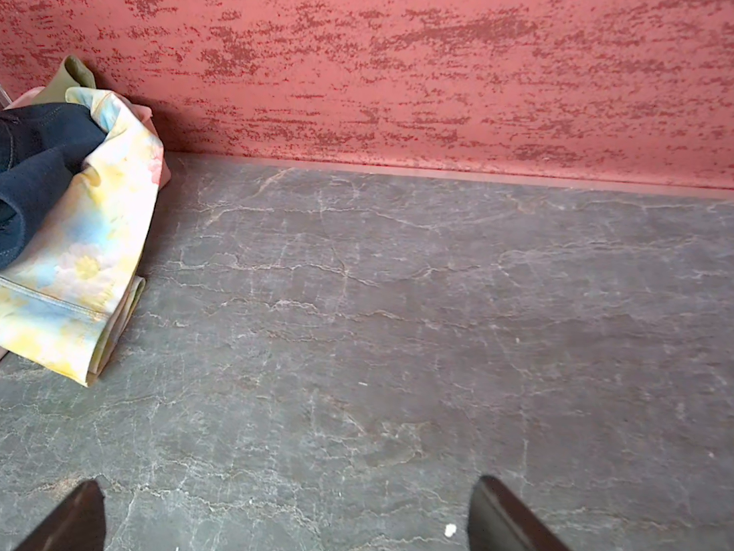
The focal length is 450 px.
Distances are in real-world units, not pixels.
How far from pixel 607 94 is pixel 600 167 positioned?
0.073 meters

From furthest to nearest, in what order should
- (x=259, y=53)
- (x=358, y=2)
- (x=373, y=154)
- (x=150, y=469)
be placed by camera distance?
(x=373, y=154), (x=259, y=53), (x=358, y=2), (x=150, y=469)

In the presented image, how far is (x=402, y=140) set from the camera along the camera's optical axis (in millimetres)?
471

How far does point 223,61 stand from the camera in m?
0.443

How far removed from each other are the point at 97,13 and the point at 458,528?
55.2 centimetres

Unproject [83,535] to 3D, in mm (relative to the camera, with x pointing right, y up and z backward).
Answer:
(-54, -46, -79)

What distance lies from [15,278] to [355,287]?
291 mm

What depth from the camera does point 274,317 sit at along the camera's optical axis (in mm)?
380

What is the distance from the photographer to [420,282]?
387 millimetres

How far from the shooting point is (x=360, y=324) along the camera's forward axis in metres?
0.369

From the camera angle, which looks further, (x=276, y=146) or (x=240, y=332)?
(x=276, y=146)

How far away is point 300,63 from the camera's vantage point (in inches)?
16.81

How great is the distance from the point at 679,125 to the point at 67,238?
517mm

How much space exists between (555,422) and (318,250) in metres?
0.220

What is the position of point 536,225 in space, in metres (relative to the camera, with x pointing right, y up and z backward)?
(0.136, 0.041, -0.409)

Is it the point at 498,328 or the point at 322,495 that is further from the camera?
the point at 498,328

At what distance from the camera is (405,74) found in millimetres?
413

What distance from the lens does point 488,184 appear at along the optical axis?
442 millimetres

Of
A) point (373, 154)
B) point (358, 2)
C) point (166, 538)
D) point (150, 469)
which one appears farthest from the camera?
point (373, 154)

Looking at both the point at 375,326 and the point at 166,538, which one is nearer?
the point at 166,538

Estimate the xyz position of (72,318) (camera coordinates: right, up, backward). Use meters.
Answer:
(-0.247, -0.034, -0.341)

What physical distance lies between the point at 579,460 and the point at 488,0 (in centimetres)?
30.0

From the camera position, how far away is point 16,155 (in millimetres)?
399
